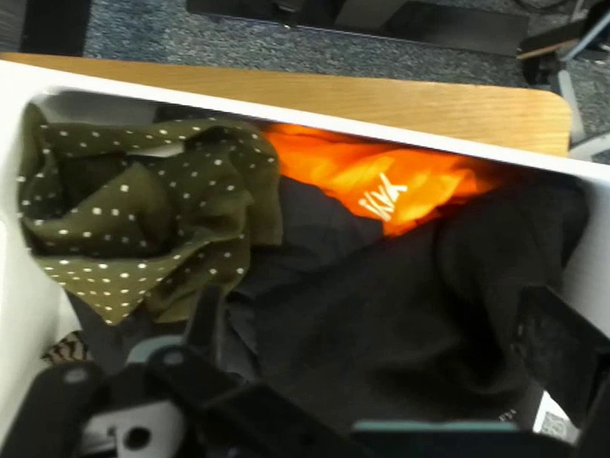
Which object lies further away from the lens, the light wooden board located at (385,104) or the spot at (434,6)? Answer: The spot at (434,6) sits farther back.
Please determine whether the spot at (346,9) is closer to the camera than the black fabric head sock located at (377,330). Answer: No.
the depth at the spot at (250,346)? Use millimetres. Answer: Roughly 367 mm.
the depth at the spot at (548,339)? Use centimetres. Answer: I'd estimate 14.7 cm.
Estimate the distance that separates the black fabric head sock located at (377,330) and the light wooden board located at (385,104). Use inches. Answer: ~7.1 in
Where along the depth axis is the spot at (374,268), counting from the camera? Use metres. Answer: It's 0.362 m away.
